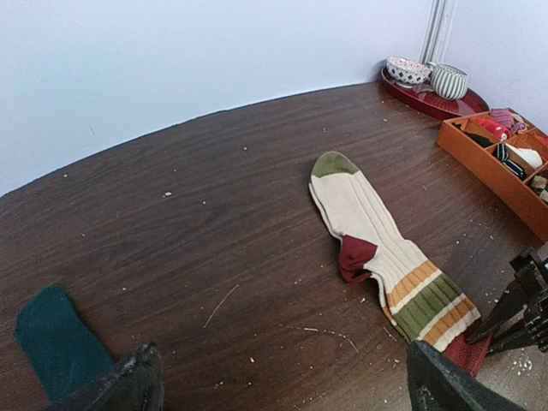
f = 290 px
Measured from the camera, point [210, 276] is 28 centimeters away.
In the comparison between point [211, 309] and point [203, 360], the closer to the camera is point [203, 360].
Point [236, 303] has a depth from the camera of 27 centimeters.
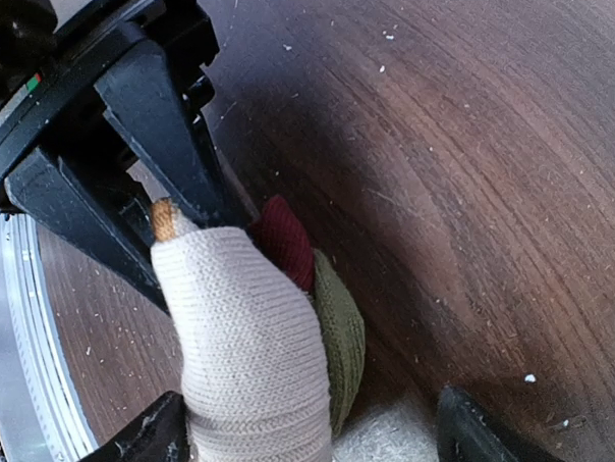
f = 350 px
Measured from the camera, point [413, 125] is 11 centimeters away.
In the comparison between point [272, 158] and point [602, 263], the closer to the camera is point [602, 263].
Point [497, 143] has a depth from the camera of 10 centimeters.
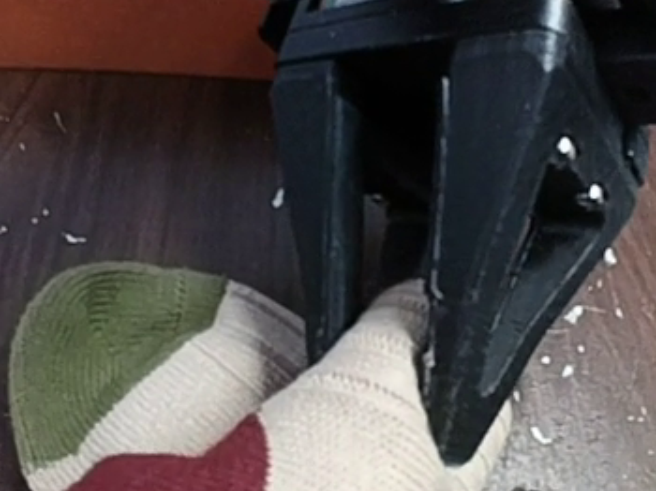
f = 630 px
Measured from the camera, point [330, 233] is 13 centimeters away.
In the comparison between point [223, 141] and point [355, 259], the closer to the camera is point [355, 259].
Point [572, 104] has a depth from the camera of 10 centimeters.
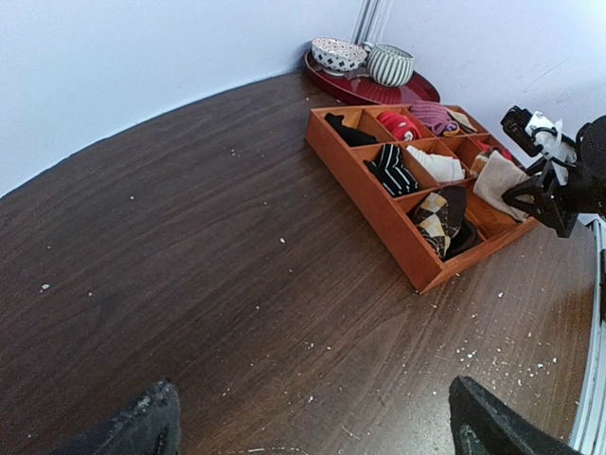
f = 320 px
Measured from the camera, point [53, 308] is 22 centimeters away.
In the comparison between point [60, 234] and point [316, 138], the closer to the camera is point [60, 234].
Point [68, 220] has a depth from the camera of 28 centimeters.
